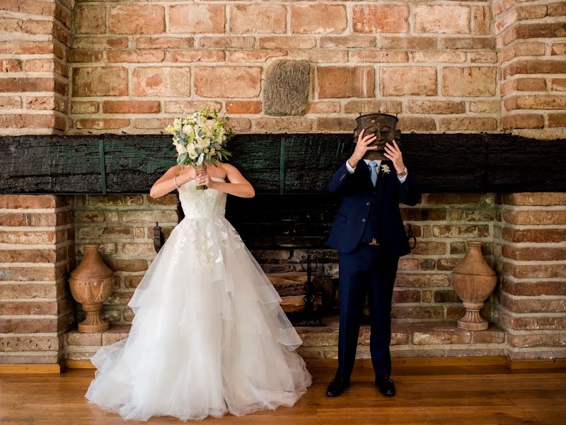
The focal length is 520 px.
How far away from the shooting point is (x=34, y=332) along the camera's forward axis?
3691 millimetres

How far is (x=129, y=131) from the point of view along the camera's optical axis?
154 inches

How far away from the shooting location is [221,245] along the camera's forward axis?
3208mm

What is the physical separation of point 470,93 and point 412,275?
1.46 m

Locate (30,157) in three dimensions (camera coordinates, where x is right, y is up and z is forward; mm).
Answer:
(-1773, 384, 3644)

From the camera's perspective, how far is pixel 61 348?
147 inches

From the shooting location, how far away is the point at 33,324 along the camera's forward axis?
12.1 feet

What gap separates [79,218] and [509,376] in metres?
3.34

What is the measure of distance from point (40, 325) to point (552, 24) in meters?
4.19

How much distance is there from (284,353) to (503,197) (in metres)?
2.01

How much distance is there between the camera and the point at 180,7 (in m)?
3.88

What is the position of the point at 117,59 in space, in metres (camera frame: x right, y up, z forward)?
(-1.24, 1.14, 3.90)

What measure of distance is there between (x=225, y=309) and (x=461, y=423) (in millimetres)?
1455

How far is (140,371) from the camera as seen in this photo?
299cm

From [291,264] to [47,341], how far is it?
1.87 metres

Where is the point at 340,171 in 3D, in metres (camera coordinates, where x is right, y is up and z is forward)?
(0.34, 0.24, 3.06)

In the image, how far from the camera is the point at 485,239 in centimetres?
407

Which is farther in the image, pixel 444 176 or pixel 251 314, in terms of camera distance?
pixel 444 176

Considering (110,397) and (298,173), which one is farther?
(298,173)

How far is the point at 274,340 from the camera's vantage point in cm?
328

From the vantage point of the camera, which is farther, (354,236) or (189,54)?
(189,54)
